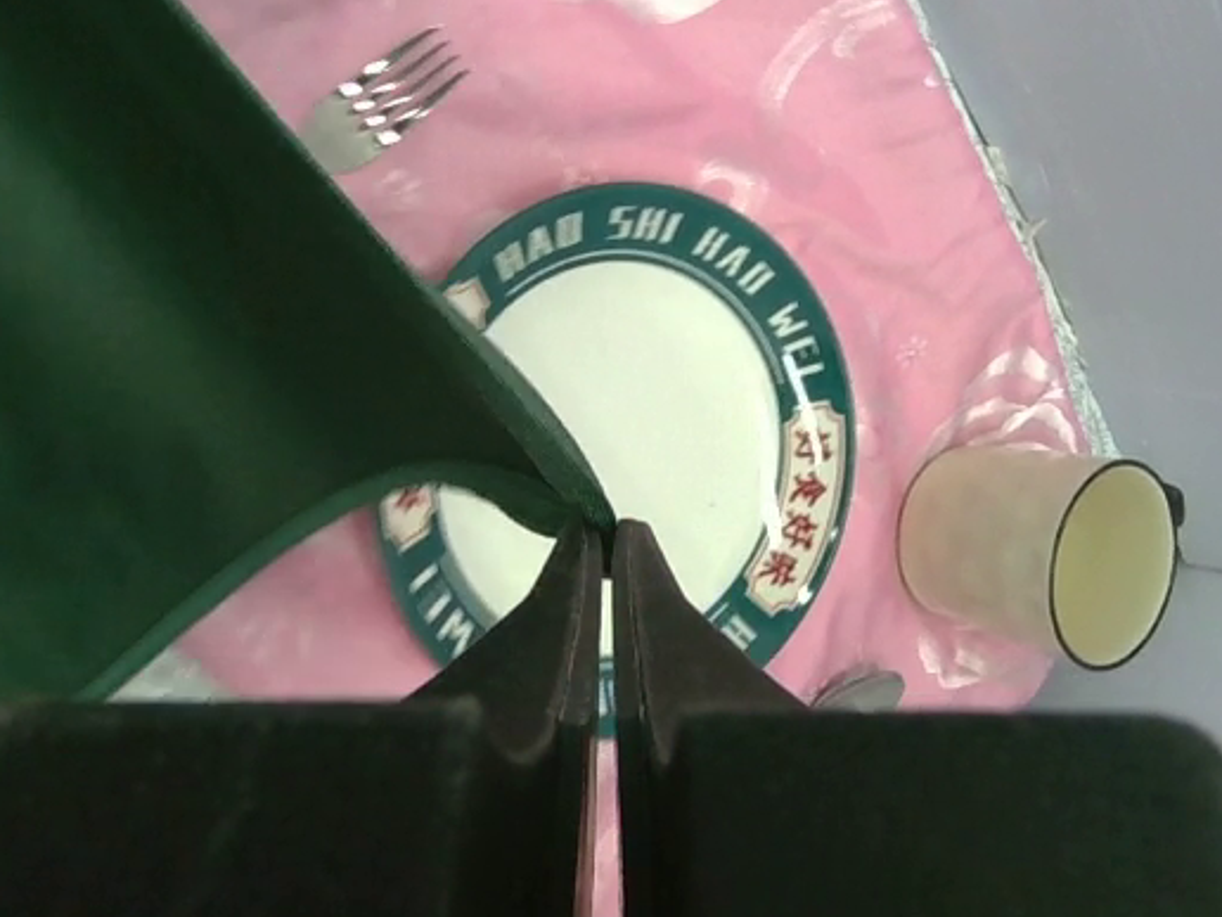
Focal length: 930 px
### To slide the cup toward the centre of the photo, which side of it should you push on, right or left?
right

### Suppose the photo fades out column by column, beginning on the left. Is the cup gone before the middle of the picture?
no

